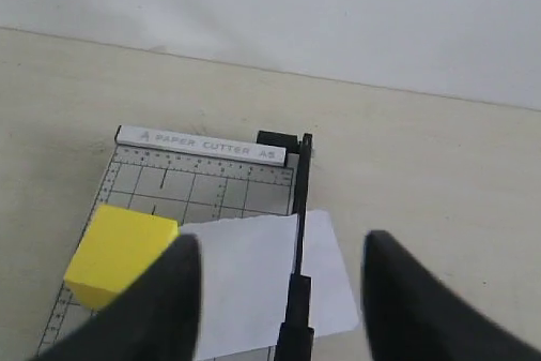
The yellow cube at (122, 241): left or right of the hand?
Left.
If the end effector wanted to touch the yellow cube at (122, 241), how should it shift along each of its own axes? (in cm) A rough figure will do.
You'd move 11 cm left, 14 cm down and 23 cm forward.
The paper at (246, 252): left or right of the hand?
Left.
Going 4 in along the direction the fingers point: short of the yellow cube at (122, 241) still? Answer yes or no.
Yes
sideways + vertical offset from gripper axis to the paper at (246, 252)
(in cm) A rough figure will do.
The sideways and vertical offset from the gripper's axis to the paper at (246, 252) is 3 cm left and 18 cm down.
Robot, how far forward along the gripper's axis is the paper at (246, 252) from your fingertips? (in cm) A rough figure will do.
It's 29 cm.
